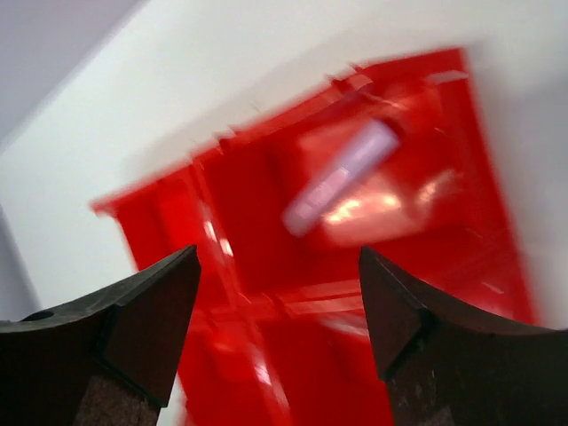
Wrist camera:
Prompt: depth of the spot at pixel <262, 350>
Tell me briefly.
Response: The distance from the camera to the spot at pixel <262, 350> is 24.9 centimetres.

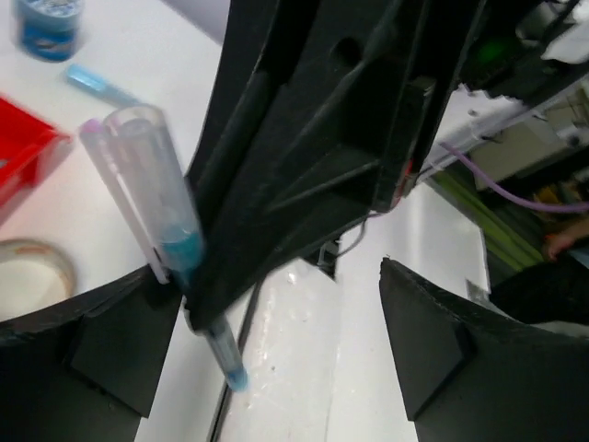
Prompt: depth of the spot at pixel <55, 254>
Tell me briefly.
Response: The distance from the camera to the spot at pixel <55, 254> is 33.7 centimetres.

